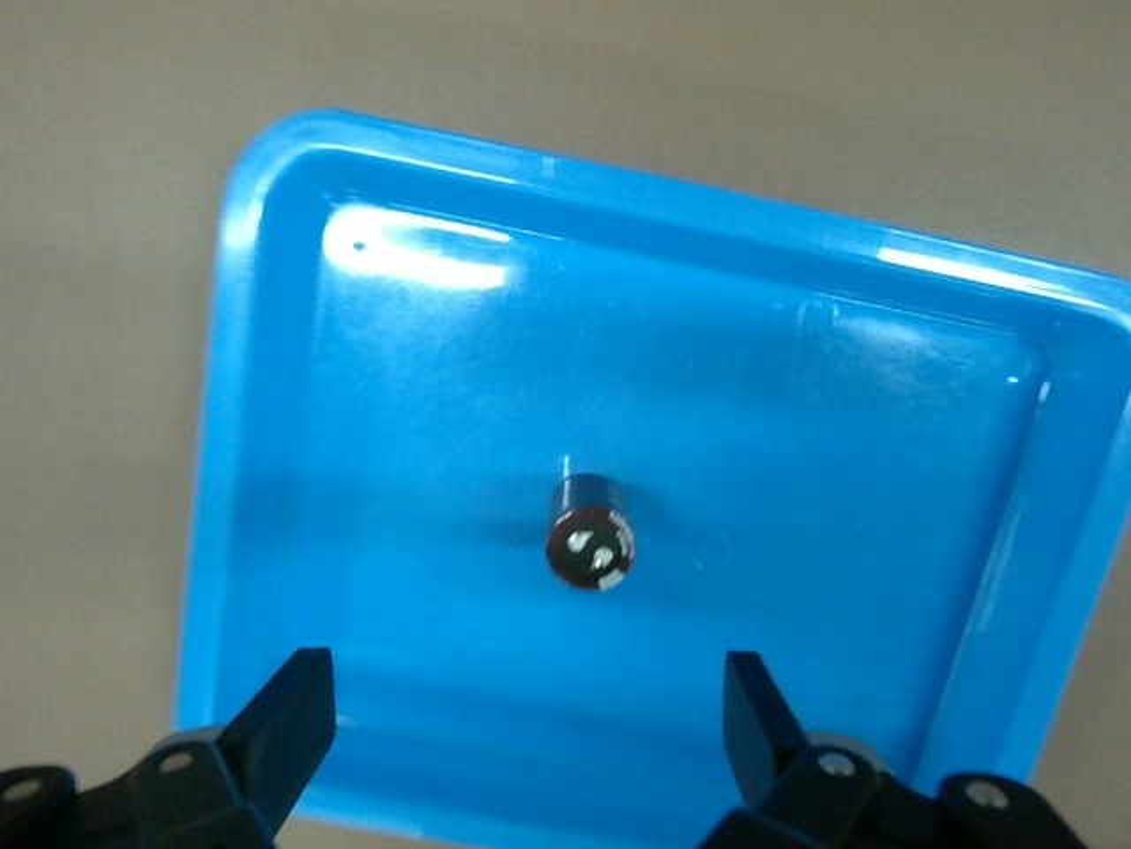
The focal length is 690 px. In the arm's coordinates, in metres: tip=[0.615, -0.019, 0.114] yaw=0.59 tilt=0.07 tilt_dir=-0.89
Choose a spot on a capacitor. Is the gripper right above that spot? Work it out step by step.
Capacitor: at (591, 543)
Spot straight below the gripper: (543, 541)
Error right in the image ≈ 0.018 m
Error up in the image ≈ 0.014 m
Image right, in the arm's axes = (cos(yaw), sin(yaw)) = (cos(0.59), sin(0.59)) = (0.831, 0.556)
Image up, in the arm's axes = (-sin(yaw), cos(yaw)) = (-0.556, 0.831)
Move = error right · image right + error up · image up = 0.018 · (0.831, 0.556) + 0.014 · (-0.556, 0.831) = (0.007, 0.022) m
Goal = tip + move = (0.615, -0.019) + (0.007, 0.022) = (0.622, 0.003) m
Distance to move = √(0.007² + 0.022²) = 0.023 m
Lined up (within 0.02 m)? 0.023 ≥ 0.02, so no
